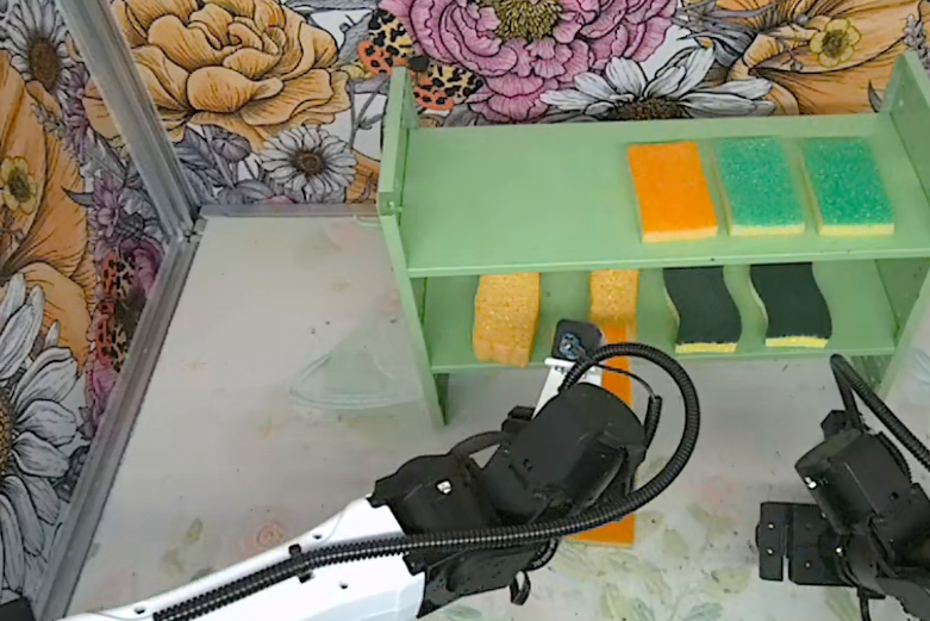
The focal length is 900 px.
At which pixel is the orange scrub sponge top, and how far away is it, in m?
(675, 203), 0.842 m
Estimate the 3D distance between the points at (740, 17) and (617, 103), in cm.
18.7
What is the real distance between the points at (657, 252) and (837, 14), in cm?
44.4
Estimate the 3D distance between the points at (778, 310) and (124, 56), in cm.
82.1
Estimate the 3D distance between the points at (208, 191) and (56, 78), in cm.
29.6
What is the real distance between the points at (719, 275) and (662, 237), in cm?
16.4
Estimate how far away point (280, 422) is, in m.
1.028
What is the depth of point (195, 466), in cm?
99.3
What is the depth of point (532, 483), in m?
0.561
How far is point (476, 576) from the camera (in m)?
0.529
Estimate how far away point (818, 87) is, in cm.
114.4
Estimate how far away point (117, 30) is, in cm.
106.2
